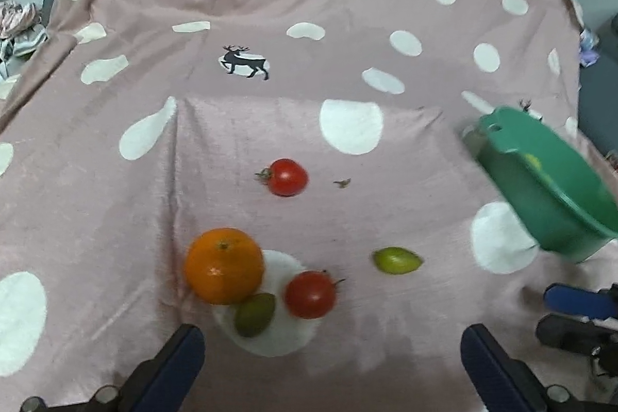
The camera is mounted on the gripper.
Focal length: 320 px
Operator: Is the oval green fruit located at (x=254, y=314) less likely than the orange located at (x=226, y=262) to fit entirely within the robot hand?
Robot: no
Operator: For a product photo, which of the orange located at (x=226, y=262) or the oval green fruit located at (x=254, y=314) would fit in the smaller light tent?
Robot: the oval green fruit
